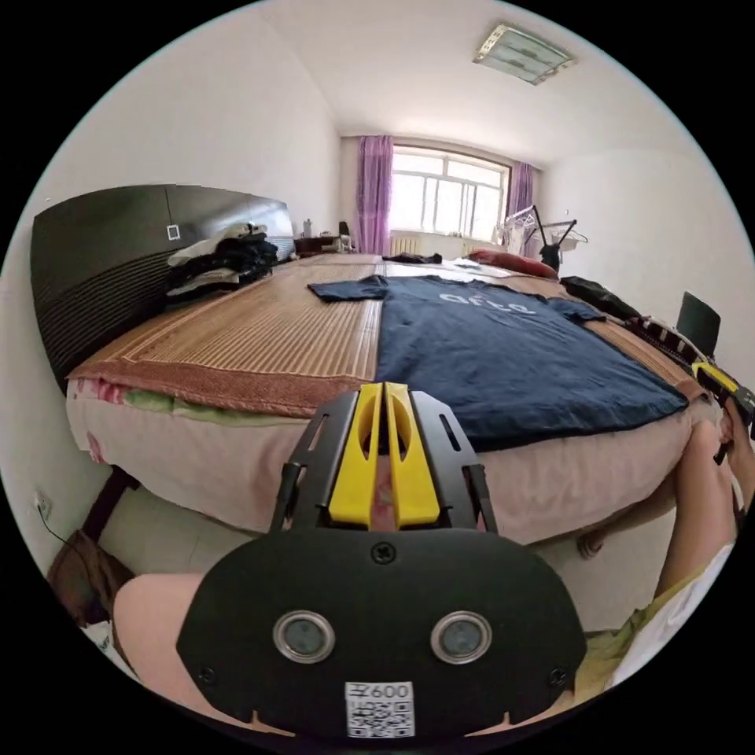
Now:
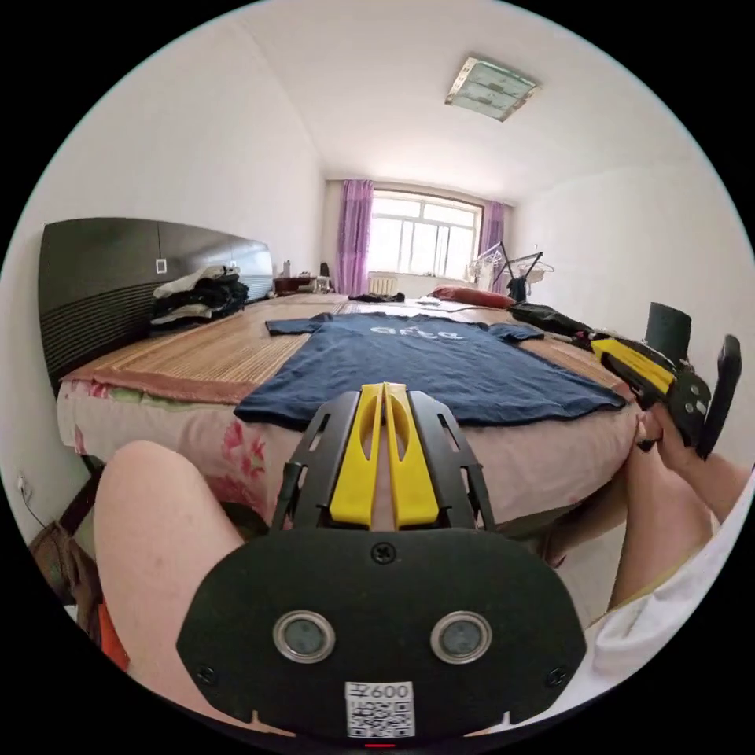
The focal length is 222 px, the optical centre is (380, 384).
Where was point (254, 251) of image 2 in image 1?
[272, 210]
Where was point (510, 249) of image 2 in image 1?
[541, 213]
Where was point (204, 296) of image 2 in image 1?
[229, 259]
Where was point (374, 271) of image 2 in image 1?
[396, 230]
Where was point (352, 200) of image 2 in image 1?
[371, 156]
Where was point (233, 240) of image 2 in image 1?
[251, 199]
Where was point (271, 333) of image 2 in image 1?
[324, 299]
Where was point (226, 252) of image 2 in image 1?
[244, 213]
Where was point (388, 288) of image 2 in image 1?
[411, 248]
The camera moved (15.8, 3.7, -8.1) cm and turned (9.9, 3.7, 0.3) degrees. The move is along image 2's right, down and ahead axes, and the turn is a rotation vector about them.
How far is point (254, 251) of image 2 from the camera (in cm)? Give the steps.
In image 1: (272, 210)
Lens distortion: too large to triangulate
Estimated depth: about 173.0 cm
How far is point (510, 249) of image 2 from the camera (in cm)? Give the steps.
In image 1: (541, 213)
Lens distortion: too large to triangulate
Estimated depth: about 365.9 cm
